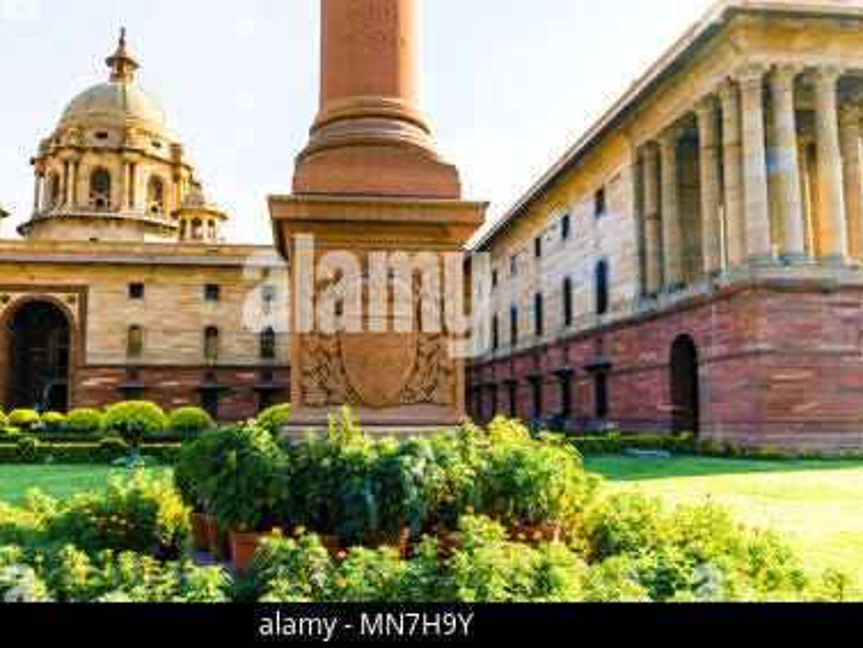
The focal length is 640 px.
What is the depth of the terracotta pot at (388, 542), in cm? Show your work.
Edge pixels: (367, 544), (408, 544)
Physical size ≈ 27.4 cm
Apparent size = 408 − 367 = 41 px
Distance = focal length × physical size ÷ apparent size = 640 × 27.4 ÷ 41 = 427.7 cm
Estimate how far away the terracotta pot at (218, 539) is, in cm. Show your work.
Edge pixels: (217, 520), (221, 560)
Physical size ≈ 30.7 cm
Apparent size = √((221 − 217)² + (560 − 520)²) = 40 px
Distance = focal length × physical size ÷ apparent size = 640 × 30.7 ÷ 40 = 491.2 cm
